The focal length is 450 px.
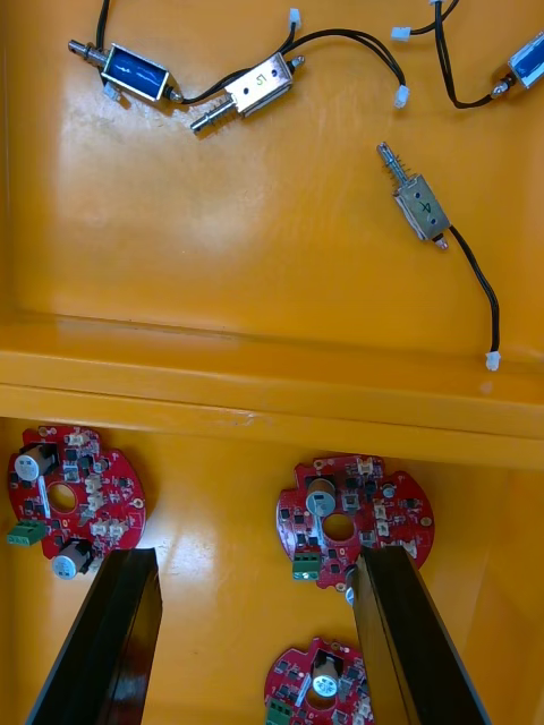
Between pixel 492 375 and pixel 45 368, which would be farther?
pixel 492 375

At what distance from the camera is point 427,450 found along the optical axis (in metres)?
0.192

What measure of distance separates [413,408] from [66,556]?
0.697 ft

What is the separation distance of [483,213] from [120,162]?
0.624 feet

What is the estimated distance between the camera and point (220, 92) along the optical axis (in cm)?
22.1

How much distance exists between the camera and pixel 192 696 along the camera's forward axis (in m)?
0.307

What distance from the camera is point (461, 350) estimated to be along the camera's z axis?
0.809 ft

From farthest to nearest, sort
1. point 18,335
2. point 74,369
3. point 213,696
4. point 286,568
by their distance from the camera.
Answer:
point 213,696, point 286,568, point 18,335, point 74,369

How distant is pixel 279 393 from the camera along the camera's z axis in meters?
0.189

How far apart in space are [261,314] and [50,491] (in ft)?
0.549

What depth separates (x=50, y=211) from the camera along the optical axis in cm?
23.7

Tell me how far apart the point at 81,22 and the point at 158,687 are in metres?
0.406

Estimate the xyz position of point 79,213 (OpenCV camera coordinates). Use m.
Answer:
(-0.097, -0.074, 0.237)

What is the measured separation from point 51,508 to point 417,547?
0.219 metres

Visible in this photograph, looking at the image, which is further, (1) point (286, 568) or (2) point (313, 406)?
(1) point (286, 568)

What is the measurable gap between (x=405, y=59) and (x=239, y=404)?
0.185 metres

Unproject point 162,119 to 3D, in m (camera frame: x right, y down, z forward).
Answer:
(-0.050, -0.118, 0.225)

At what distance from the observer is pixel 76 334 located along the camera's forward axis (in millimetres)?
221

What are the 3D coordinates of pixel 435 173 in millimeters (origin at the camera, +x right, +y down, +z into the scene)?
(89, -91, 226)

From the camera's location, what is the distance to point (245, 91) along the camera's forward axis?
0.682 feet

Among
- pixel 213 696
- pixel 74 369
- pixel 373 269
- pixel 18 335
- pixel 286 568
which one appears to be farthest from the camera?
pixel 213 696

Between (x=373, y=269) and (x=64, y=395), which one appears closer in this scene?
(x=64, y=395)

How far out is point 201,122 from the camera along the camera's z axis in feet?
0.704
